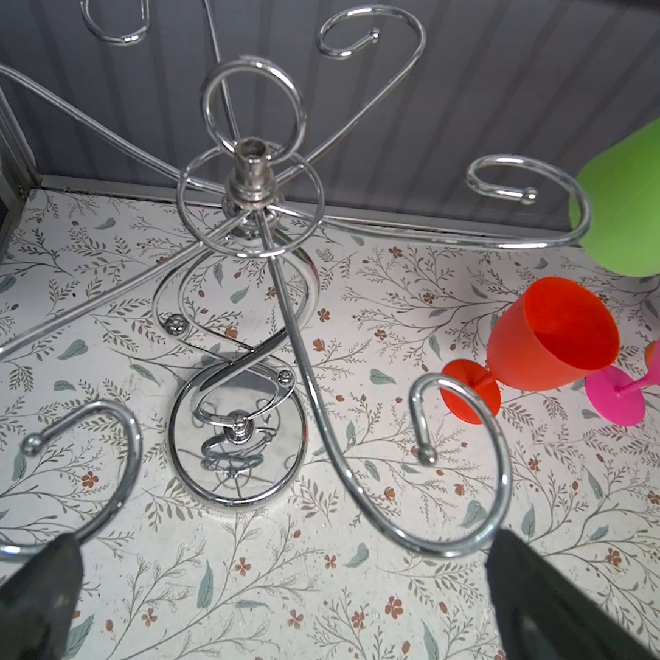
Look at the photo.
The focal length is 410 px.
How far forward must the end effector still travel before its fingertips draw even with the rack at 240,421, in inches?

11.3in

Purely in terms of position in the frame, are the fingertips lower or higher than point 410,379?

Lower

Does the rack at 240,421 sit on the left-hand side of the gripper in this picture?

Yes

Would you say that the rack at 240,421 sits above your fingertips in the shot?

Yes

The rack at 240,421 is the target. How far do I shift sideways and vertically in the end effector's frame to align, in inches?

Left by 1.6in and down by 7.8in

